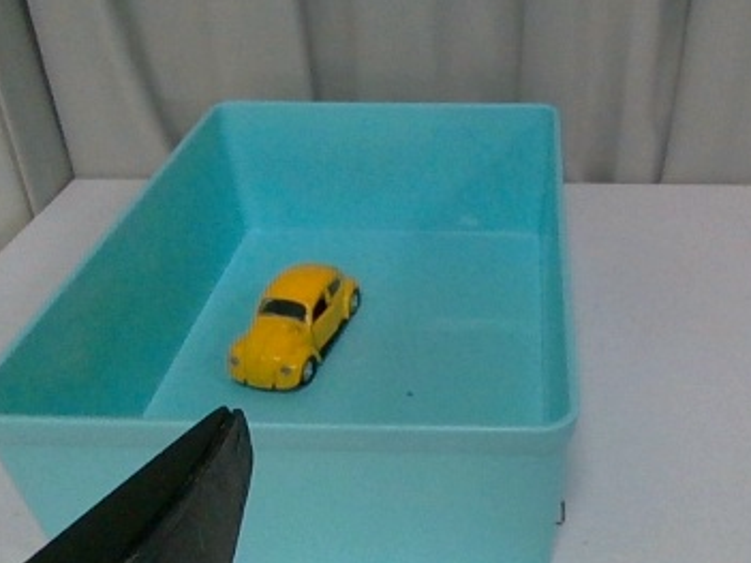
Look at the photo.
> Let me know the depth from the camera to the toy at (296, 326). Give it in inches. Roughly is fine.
About 19 in
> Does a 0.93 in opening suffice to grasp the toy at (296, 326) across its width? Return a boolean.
False
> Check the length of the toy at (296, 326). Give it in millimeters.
About 82 mm
